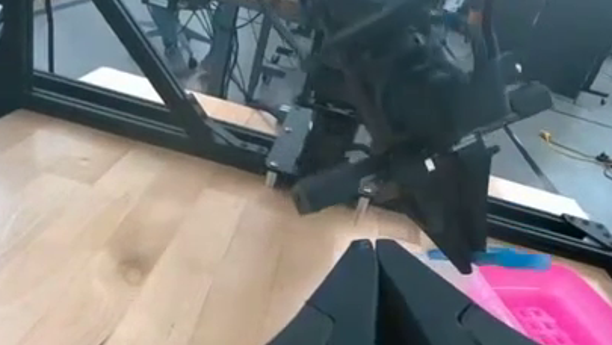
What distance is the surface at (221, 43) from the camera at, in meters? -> 1.783 meters.
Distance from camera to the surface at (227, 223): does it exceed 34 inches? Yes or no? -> No.
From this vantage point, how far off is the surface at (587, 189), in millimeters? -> 3230 millimeters.
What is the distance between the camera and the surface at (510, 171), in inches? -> 124.5 inches.
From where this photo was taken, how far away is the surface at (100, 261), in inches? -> 15.1 inches.
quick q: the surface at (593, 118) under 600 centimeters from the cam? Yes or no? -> Yes.
